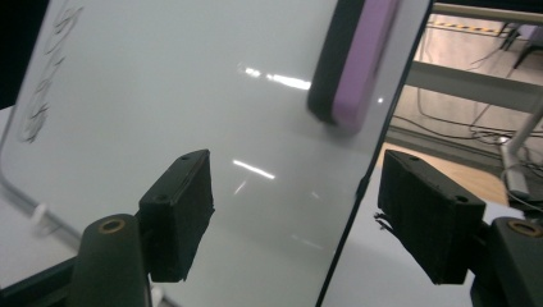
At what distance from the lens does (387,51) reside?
0.182m

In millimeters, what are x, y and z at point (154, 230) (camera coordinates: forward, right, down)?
(70, -30, 20)

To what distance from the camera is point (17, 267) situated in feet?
0.884

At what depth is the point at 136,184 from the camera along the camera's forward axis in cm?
25.0

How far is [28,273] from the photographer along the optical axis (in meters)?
0.266

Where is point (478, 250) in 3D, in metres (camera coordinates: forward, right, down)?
(0.068, 0.051, 0.024)

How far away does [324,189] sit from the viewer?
0.631 feet

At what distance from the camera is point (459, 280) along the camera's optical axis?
0.238 feet

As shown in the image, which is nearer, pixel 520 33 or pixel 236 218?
pixel 236 218

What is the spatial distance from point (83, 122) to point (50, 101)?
64 millimetres

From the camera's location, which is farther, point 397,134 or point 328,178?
point 397,134

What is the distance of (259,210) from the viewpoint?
207mm

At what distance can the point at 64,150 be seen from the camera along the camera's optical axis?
0.950ft

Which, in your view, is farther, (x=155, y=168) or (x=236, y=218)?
(x=155, y=168)

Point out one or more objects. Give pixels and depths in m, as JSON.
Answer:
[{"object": "eraser", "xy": [359, 58], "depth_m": 0.141}]

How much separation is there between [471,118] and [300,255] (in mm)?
2093

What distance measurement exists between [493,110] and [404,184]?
7.719 ft

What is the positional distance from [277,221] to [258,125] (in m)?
0.073
